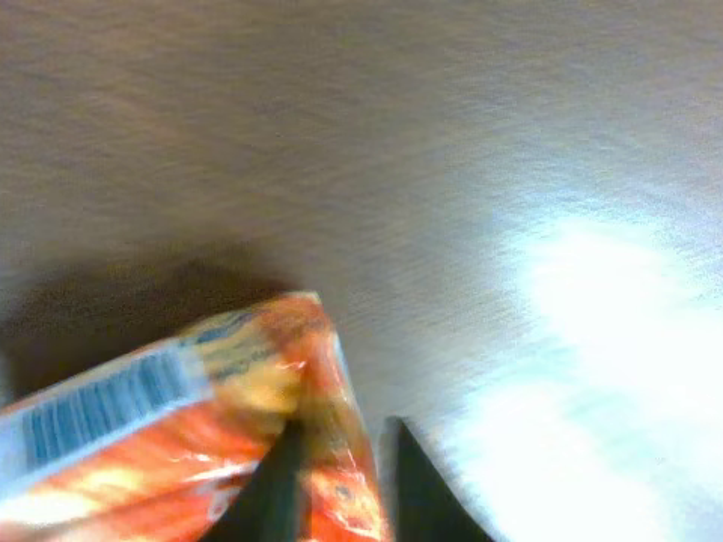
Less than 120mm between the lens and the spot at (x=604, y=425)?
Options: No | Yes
No
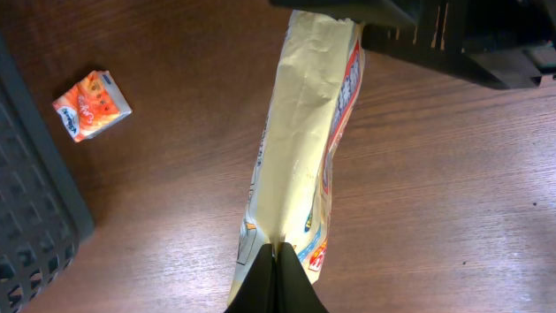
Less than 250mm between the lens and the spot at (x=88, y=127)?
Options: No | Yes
No
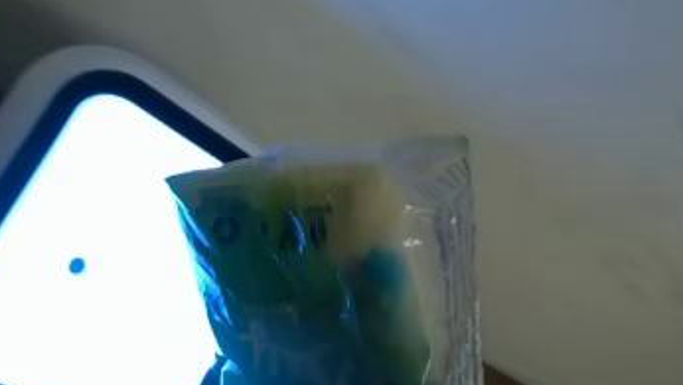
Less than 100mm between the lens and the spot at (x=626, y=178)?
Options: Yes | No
No
